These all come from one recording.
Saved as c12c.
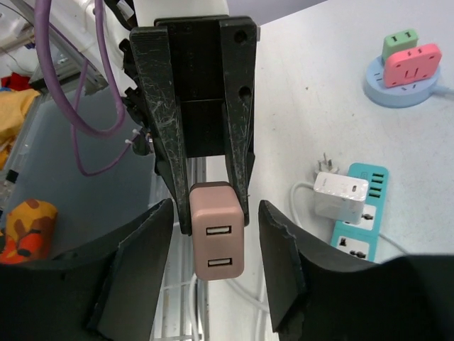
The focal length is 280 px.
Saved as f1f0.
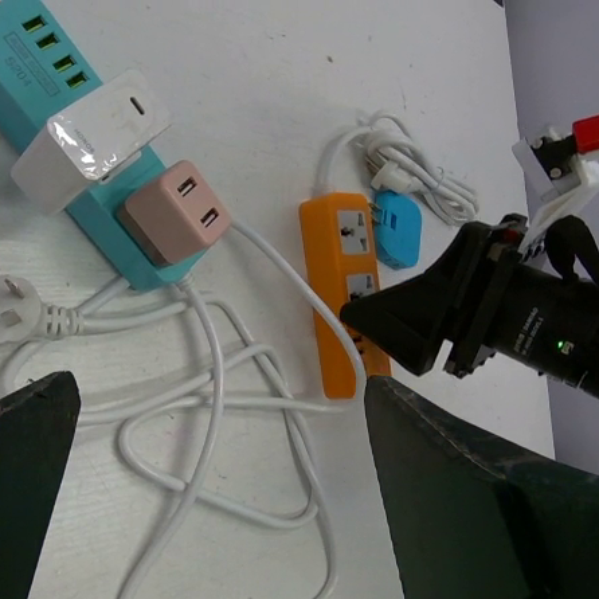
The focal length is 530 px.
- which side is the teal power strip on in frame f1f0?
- Left.
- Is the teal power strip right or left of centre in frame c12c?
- Right.
